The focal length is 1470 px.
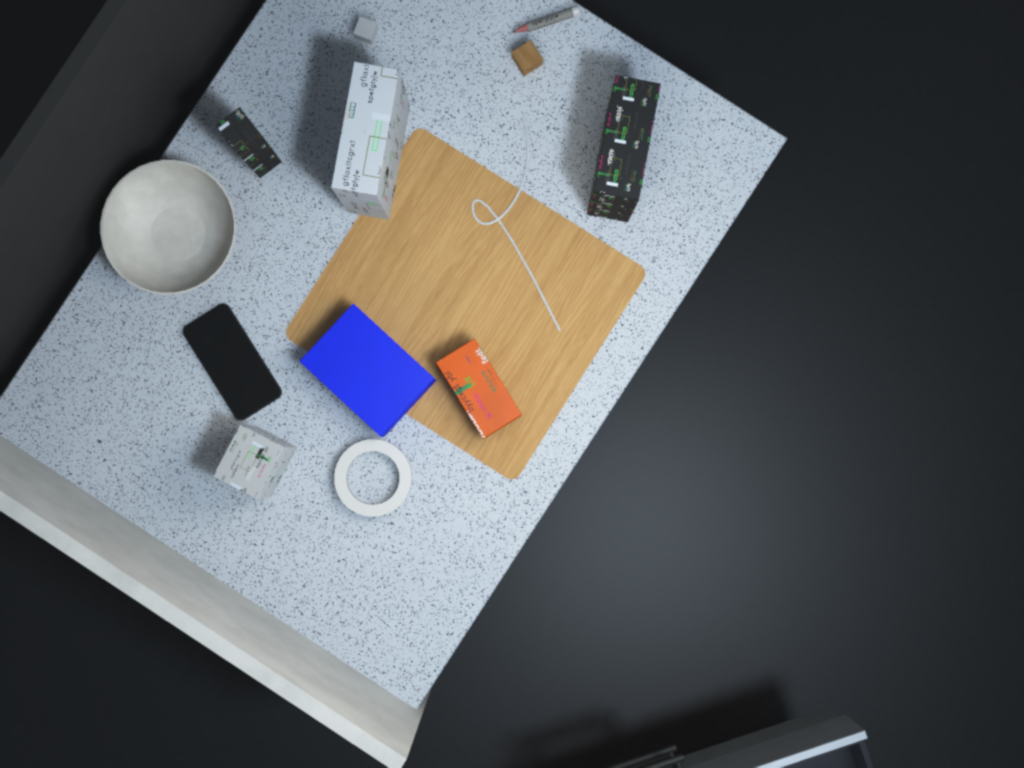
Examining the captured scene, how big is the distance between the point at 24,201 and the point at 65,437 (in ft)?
1.277

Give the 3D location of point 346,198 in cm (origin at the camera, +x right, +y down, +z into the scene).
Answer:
(-22.4, -25.1, 199.2)

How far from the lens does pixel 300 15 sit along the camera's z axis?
7.019ft

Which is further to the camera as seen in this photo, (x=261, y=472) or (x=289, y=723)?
(x=289, y=723)

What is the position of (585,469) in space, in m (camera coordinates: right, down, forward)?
(0.138, 0.161, 2.768)

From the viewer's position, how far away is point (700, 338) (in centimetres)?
277.9

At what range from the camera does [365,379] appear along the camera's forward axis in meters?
2.050

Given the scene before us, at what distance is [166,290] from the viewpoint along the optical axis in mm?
2070

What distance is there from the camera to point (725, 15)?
2808 millimetres

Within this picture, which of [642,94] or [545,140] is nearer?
[642,94]

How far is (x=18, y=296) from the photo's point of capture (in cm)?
205.0

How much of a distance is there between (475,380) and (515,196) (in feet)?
0.929

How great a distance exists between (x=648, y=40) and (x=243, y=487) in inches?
51.28

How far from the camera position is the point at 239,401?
2.105 m

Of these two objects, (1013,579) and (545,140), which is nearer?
(545,140)

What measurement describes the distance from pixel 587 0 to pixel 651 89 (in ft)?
3.070

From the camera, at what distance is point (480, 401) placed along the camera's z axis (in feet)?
6.689
